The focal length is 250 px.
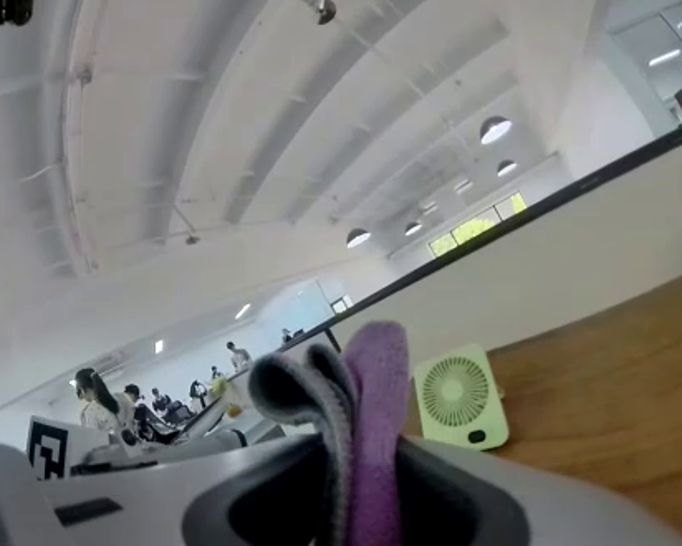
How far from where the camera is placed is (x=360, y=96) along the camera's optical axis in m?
3.49

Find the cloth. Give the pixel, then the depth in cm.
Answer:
(376, 416), 8.7 cm

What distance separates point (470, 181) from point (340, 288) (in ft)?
13.88

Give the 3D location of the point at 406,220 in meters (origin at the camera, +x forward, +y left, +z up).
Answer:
(6.731, -1.777, 1.463)

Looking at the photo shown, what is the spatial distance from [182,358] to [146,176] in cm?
408.1

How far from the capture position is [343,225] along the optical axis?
657.3 cm

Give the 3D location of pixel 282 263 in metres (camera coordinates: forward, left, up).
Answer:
(5.308, 1.250, 0.205)

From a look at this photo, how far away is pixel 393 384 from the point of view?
95mm

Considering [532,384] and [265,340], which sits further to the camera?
[265,340]

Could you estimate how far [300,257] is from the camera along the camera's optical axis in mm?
5585

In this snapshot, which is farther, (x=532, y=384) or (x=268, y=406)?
(x=532, y=384)

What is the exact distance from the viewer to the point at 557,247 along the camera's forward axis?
1.432 ft

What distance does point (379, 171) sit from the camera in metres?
5.36

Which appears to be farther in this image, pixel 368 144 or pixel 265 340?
pixel 265 340

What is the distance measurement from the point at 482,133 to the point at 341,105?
84.33 inches

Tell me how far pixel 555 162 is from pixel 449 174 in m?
2.53

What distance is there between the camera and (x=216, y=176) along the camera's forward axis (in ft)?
11.94

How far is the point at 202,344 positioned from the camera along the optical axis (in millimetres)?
5407
